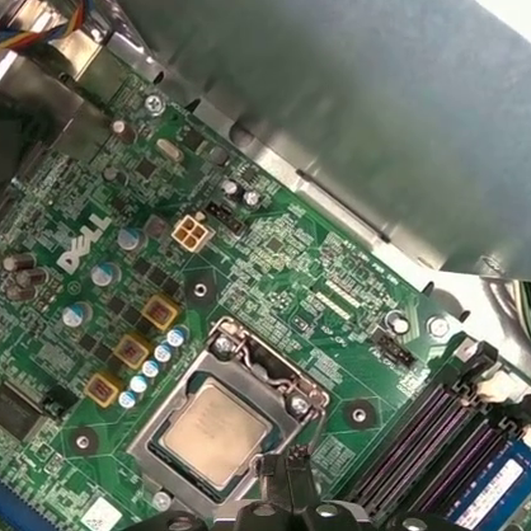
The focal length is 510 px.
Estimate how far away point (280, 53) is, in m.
0.092
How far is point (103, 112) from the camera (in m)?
0.180
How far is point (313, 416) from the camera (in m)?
0.187
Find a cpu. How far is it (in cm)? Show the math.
Location: (215, 430)
Edge pixels: (189, 467), (242, 402)
Span in pixels = sqrt((242 - 189)^2 + (467 - 402)^2) = 84 px
True span ≈ 3.3 cm
Depth = focal length * true span / span in pixels = 510 * 3.3 / 84 = 20.0 cm
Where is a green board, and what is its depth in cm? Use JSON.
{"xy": [268, 272], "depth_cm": 18.8}
